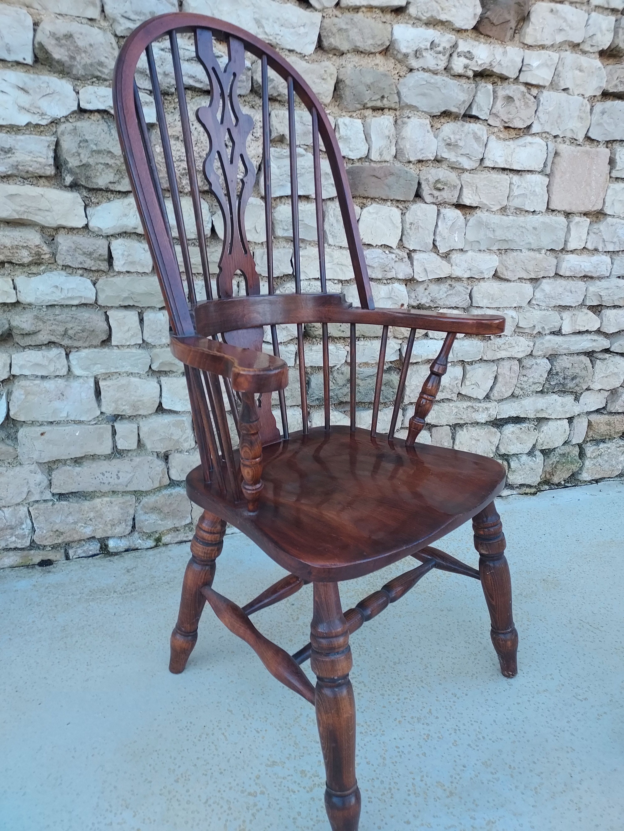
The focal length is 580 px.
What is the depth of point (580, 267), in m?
1.73
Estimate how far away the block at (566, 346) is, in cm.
180.9
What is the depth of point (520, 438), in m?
1.86
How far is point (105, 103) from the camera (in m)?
1.21
